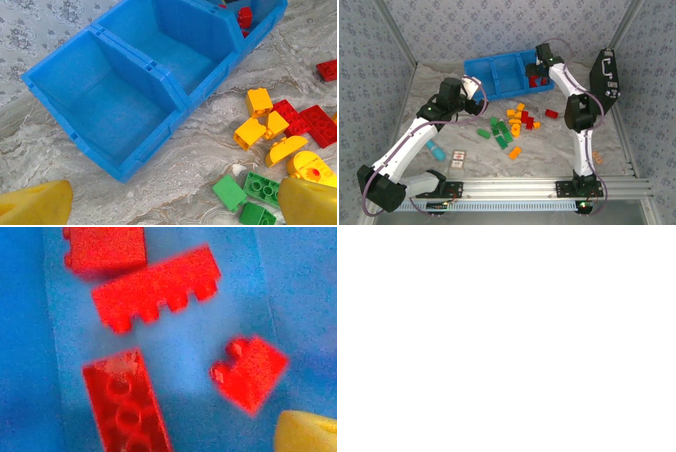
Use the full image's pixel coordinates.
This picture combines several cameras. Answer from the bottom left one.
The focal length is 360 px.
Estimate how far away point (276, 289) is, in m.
0.189
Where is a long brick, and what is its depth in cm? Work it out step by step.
Location: (129, 419)
Edges: (98, 429), (159, 409)
Size in the image = √((159 − 98)² + (429 − 409)²) = 64 px
Actual size ≈ 3.1 cm
Distance from the camera = focal length × actual size / size in the image = 360 × 3.1 / 64 = 17.4 cm
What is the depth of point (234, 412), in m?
0.195
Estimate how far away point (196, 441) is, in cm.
19.4
